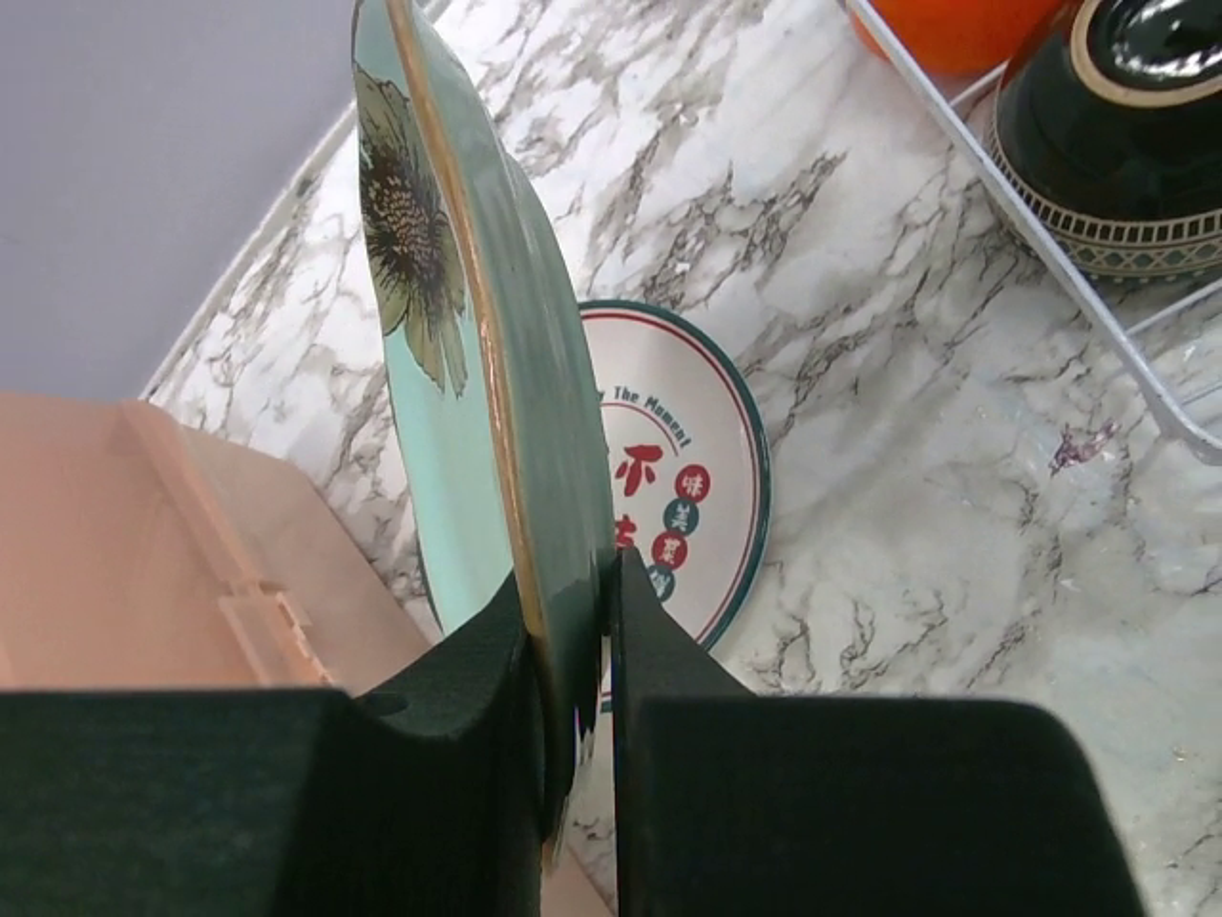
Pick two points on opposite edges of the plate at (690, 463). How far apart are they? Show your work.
Physical size ≈ 15.7 cm
Edge pixels: (664, 310), (714, 642)
Size in the image = √((714 − 664)² + (642 − 310)²) = 336 px
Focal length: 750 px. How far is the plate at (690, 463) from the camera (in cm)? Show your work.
Depth = focal length × physical size / size in the image = 750 × 15.7 / 336 = 35.0 cm
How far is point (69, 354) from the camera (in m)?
0.600
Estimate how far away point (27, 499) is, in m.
0.307
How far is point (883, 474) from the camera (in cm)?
31.3
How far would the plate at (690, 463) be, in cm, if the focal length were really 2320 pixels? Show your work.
Depth = focal length × physical size / size in the image = 2320 × 15.7 / 336 = 108.4 cm
